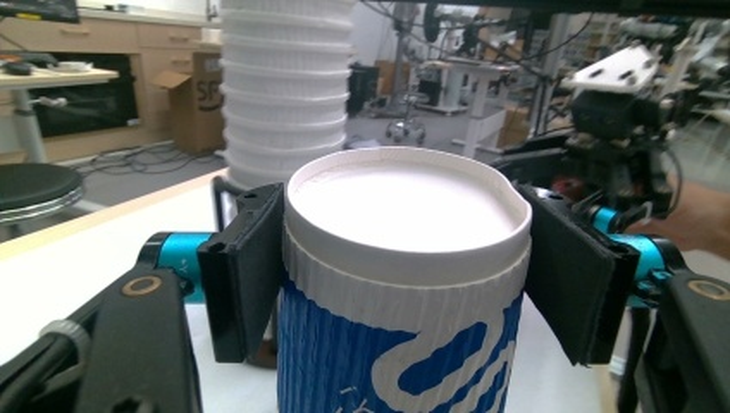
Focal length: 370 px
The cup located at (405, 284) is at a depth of 7 centimeters.
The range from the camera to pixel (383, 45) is 440 centimeters.
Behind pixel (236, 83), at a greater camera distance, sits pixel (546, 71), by 139 centimeters.
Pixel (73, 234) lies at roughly 39 centimeters from the camera.
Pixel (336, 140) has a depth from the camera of 23 centimeters.
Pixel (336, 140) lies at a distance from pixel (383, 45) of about 456 centimeters.
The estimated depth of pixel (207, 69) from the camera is 233 centimeters.
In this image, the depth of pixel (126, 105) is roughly 241 centimeters.
